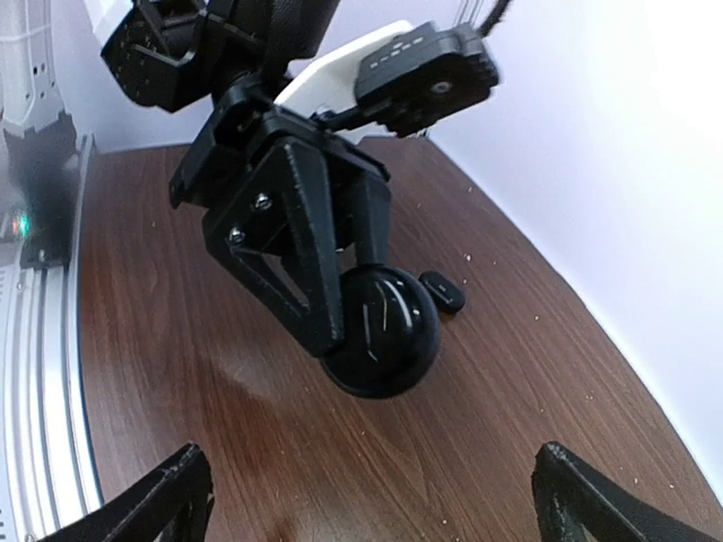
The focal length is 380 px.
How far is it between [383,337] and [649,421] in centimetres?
56.4

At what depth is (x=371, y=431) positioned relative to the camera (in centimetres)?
34.5

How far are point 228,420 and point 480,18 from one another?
0.860 m

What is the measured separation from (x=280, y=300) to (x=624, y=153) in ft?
2.003

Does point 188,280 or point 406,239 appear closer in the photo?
point 188,280

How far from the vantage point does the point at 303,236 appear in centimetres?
13.5

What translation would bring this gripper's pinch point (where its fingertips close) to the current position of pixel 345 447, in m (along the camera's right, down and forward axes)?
(-0.022, 0.111, 0.235)

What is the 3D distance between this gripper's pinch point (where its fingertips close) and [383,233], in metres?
0.103

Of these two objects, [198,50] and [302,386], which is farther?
[302,386]

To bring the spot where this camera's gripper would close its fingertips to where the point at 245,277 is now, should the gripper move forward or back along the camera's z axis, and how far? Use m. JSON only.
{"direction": "forward", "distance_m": 0.060}

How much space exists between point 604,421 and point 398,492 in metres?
0.314

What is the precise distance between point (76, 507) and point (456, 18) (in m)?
0.998

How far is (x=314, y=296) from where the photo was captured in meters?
0.134

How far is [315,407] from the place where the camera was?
0.348 metres

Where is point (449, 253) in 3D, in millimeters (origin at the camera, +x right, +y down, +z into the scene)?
(124, -23, 569)

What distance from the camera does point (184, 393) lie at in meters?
0.317

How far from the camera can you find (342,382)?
13.1cm

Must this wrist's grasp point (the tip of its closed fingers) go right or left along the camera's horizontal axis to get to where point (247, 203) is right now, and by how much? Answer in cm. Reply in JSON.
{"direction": "left", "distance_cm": 5.0}

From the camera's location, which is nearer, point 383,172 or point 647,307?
point 383,172

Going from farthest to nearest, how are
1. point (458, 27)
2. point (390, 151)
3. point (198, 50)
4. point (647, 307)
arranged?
point (390, 151) → point (647, 307) → point (198, 50) → point (458, 27)

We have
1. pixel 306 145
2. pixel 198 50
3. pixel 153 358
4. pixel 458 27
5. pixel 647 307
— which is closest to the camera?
pixel 458 27

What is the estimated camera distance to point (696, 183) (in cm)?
41.0

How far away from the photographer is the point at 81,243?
15.36 inches

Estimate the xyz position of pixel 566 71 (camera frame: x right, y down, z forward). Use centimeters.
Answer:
(35.5, -35.0, 55.6)

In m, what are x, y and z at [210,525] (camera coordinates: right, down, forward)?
(-0.126, 0.208, 0.243)

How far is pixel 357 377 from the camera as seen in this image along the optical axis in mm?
127

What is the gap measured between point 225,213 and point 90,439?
272mm
